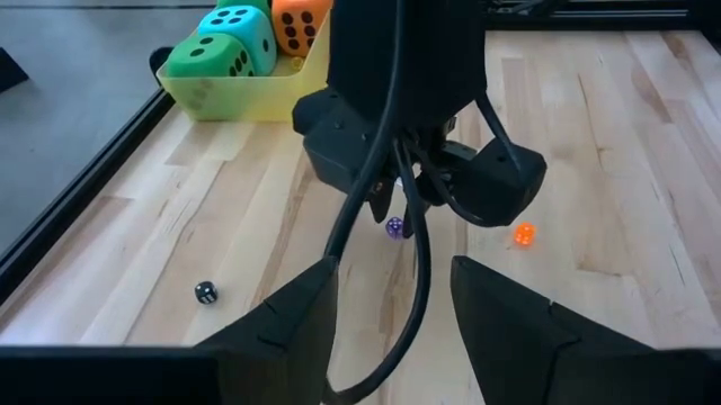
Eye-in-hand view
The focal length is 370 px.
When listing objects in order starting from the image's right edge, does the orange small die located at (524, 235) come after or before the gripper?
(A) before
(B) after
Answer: (A)
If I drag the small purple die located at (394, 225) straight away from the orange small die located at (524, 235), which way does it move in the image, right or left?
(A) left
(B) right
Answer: (A)
